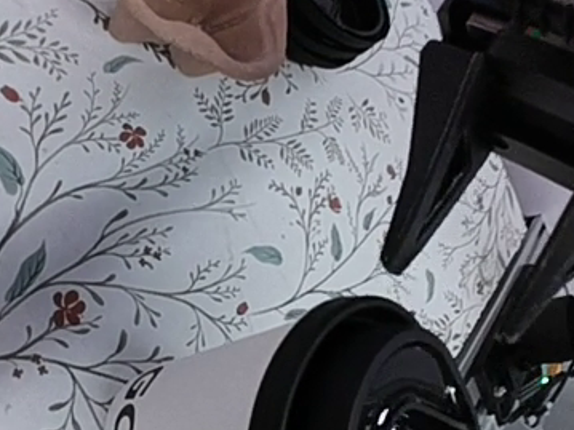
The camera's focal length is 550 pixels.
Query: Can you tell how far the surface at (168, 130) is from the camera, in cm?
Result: 26 cm
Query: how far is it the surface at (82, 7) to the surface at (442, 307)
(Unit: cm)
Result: 33 cm
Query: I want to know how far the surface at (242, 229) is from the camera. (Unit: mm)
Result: 283 mm
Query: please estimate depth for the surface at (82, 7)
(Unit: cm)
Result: 25 cm
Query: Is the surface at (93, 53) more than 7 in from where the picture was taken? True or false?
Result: True
